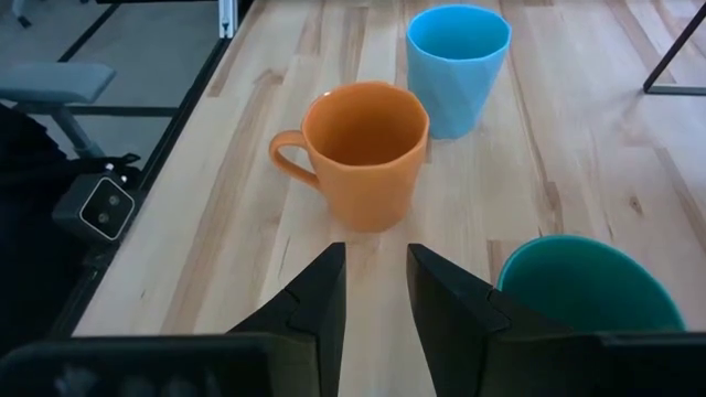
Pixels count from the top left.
If an ultrasonic sensor beside the lens pinged both, which echo would return last: the blue mug at (459, 34) or the dark teal-green cup?
Answer: The blue mug
If I want to set a napkin beside the dark teal-green cup on the side away from the orange mug at (361, 137), which side of the dark teal-green cup is that in the image, right or left?
Answer: Right
To correct an aim that landed on the dark teal-green cup when the orange mug at (361, 137) was the target, which way in the image should it move, left or right?
Answer: Left
If the image is covered over from the top downward, is the orange mug at (361, 137) hidden before the dark teal-green cup?
Answer: Yes
For an observer way out past the blue mug at (459, 34) and the dark teal-green cup, facing the camera, which would be the foreground object, the blue mug at (459, 34) or the dark teal-green cup?
Answer: The blue mug
